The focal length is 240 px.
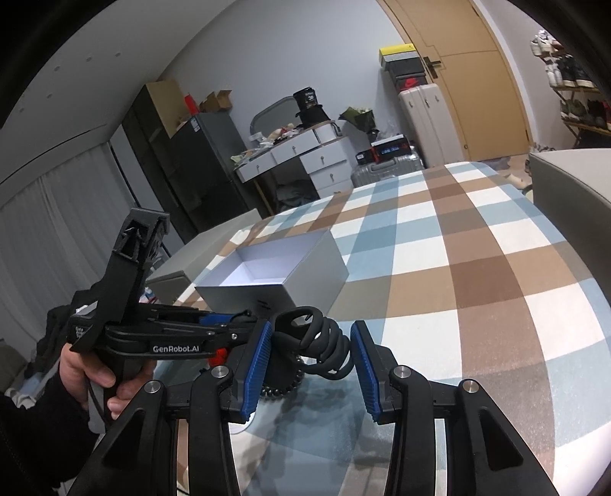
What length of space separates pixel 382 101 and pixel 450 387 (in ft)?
7.074

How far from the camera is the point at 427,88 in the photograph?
3.426ft

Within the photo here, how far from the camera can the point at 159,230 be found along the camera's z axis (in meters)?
0.139

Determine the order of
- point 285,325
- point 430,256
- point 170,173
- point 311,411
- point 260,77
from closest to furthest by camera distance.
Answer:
1. point 285,325
2. point 311,411
3. point 430,256
4. point 260,77
5. point 170,173

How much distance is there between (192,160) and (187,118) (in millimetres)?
648

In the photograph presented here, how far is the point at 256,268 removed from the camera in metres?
0.363

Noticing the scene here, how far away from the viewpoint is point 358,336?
104mm

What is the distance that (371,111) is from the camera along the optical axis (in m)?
1.529

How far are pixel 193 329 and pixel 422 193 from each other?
42.0 cm

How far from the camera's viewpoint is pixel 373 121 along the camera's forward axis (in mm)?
1579

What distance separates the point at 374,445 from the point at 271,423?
8.2cm

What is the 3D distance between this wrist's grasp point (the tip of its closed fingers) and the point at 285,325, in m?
0.018

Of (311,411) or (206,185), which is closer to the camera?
(311,411)

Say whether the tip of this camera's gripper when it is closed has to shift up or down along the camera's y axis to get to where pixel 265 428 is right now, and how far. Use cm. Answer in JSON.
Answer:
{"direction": "down", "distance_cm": 9.0}

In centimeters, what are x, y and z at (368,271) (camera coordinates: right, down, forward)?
(6.5, 0.7, 26.9)

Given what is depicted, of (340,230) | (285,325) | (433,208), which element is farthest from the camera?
(340,230)

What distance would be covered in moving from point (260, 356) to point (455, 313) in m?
0.155

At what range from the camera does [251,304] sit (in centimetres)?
23.9

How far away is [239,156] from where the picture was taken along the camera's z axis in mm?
1979

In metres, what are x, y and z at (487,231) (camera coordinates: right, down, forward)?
(0.206, -0.040, 0.220)

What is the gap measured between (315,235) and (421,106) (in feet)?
4.869

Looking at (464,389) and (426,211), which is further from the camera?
(426,211)

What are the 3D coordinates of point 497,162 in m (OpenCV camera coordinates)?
(1.570, -0.874, 1.397)

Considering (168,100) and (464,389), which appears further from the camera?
(168,100)

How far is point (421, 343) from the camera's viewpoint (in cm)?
15.7

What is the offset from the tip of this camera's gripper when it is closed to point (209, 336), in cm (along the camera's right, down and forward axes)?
(-7.3, 1.3, 1.8)

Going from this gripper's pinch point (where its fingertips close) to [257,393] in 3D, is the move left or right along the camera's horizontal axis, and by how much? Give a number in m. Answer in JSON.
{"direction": "left", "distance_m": 0.022}
